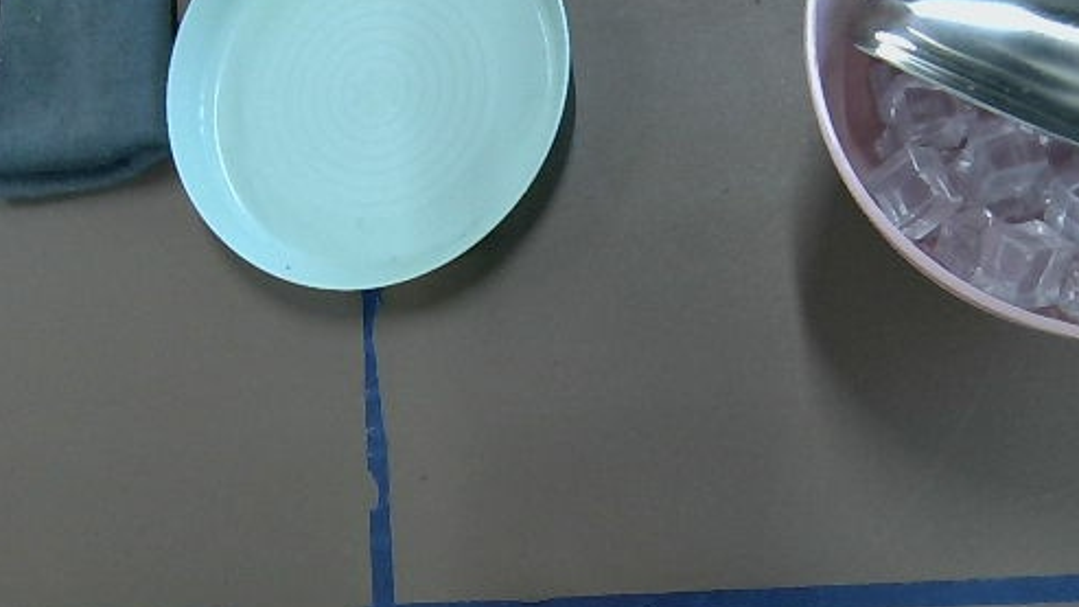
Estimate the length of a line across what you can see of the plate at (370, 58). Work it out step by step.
True size ≈ 18.4 cm
Edge pixels: (169, 79), (567, 79)
Size in pixels = 567 - 169 = 398 px
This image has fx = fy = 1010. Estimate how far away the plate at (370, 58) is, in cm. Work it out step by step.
Distance from the camera = focal length × true size / size in pixels = 1010 × 18.4 / 398 = 46.7 cm
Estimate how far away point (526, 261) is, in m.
0.433
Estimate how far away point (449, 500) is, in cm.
43.1
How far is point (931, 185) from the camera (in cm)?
34.6
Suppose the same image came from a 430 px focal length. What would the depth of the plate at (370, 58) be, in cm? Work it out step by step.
Distance from the camera = focal length × true size / size in pixels = 430 × 18.4 / 398 = 19.9 cm
